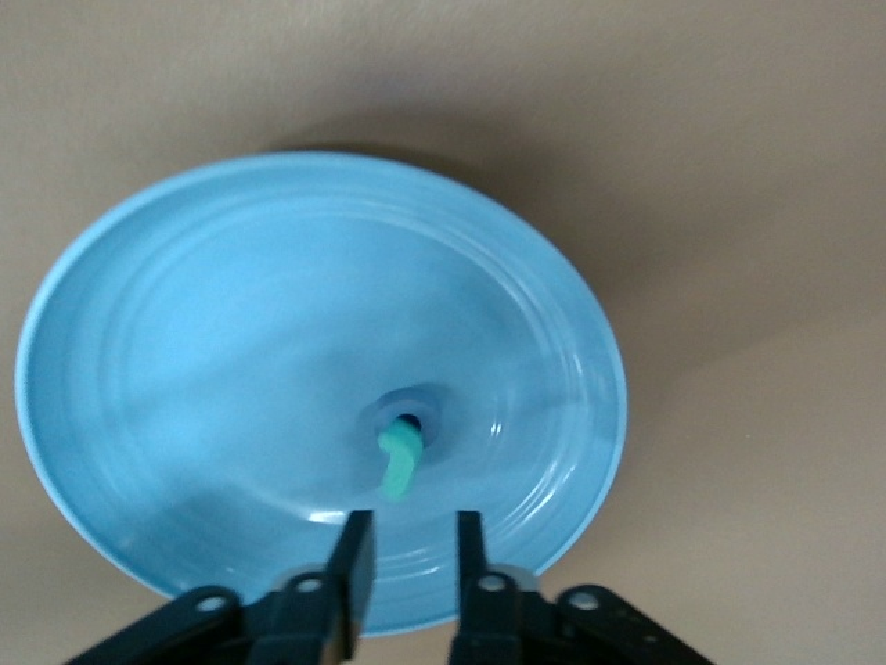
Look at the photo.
> Could you tell me the side and height adjustment to line the gripper up with the blue plate near x=226, y=340 (inches)?
2.5 left; 2.4 up
> How far is the blue plate near x=226, y=340 beyond where the jaws currently end, along the gripper axis (inches)?
0.8
